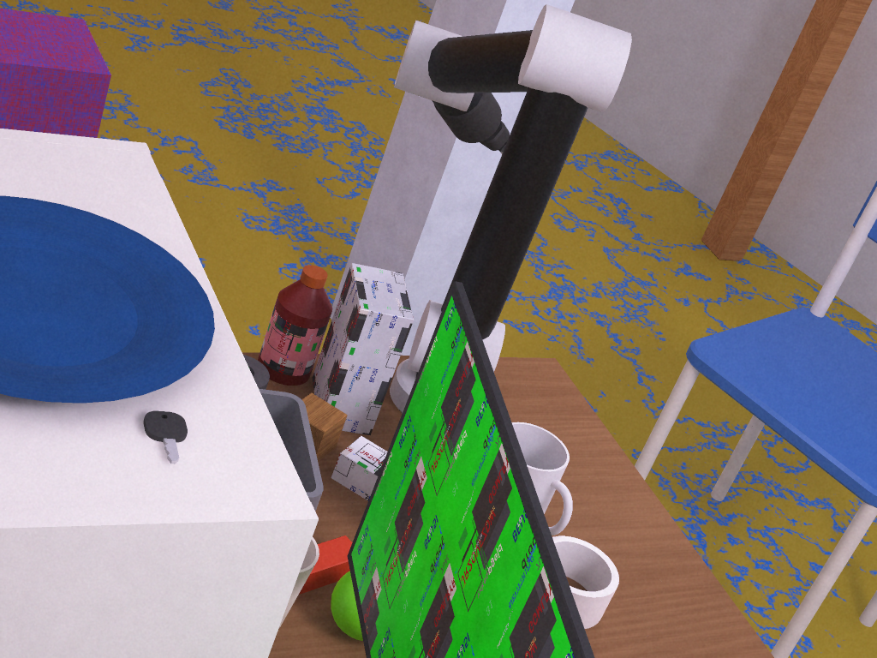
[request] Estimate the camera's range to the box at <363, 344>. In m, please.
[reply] 1.66 m
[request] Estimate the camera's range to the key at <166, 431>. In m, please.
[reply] 0.87 m
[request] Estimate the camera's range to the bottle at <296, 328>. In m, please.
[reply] 1.73 m
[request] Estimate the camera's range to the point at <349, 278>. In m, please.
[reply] 1.71 m
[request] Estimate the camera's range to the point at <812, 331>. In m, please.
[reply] 2.69 m
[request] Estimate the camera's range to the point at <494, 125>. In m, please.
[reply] 1.95 m
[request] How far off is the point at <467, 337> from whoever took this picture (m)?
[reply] 1.16 m
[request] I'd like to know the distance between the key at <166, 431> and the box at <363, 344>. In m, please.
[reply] 0.80 m
